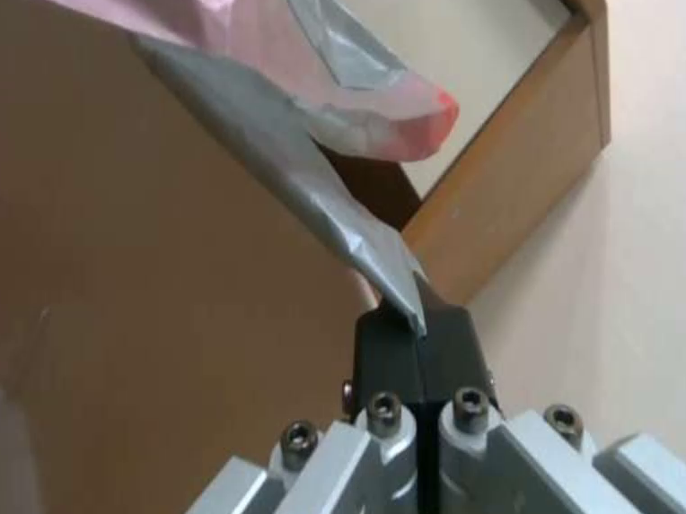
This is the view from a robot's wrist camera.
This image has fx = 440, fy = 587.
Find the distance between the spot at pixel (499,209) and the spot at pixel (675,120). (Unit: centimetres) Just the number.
28.4
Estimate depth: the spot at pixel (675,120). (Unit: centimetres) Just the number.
51.6
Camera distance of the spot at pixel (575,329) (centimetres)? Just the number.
57.8
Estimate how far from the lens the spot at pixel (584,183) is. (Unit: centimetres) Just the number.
57.2
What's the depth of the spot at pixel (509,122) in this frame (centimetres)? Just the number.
32.1
